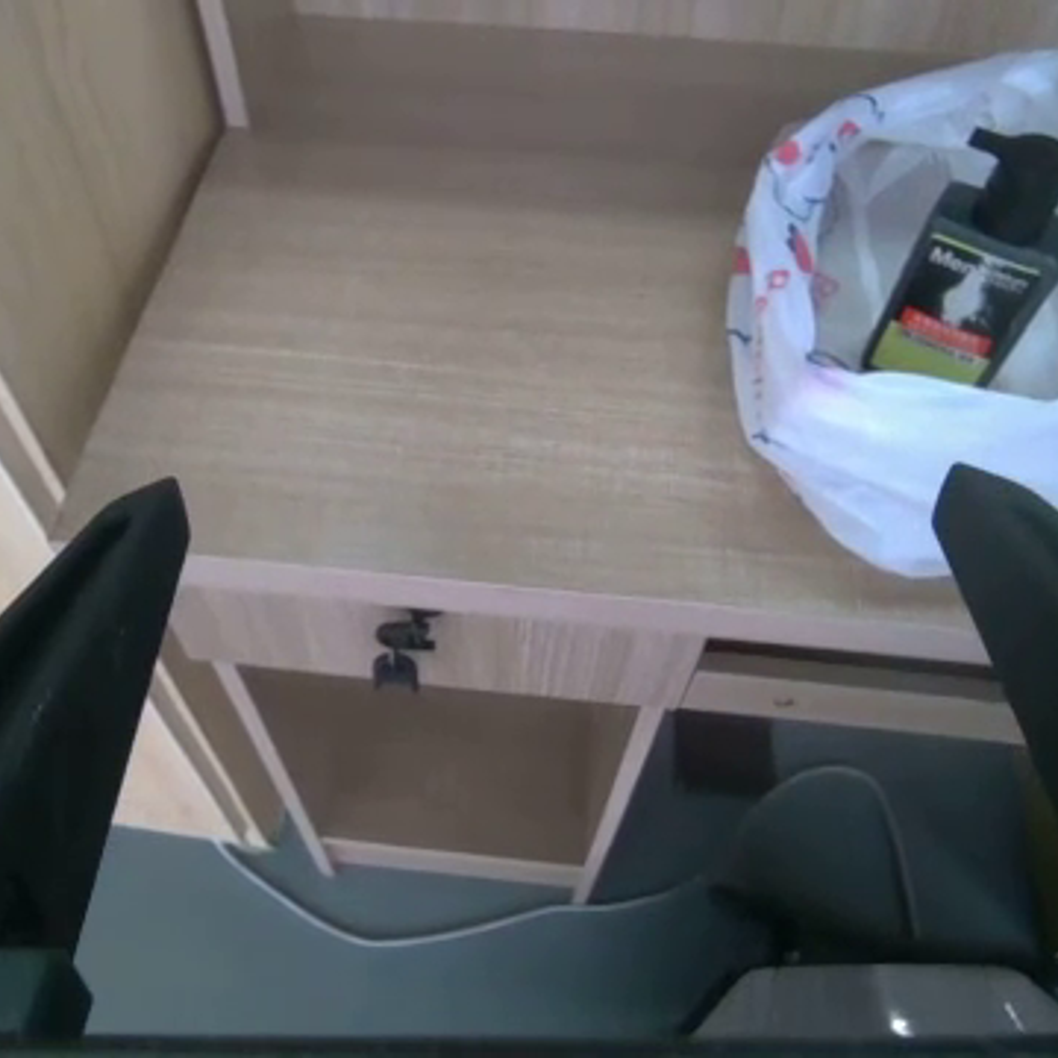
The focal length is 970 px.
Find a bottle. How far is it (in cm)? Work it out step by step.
Position in the image: (991, 248)
Edge pixels: (923, 232), (1045, 297)
Size in pixels = √((1045 − 923)² + (297 − 232)²) = 138 px
Real size ≈ 6.2 cm
Depth = focal length × real size / size in pixels = 970 × 6.2 / 138 = 43.6 cm
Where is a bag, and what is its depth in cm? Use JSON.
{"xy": [862, 436], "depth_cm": 40.4}
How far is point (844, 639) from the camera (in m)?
0.446
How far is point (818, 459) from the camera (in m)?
0.422
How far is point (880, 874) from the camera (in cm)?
107.3
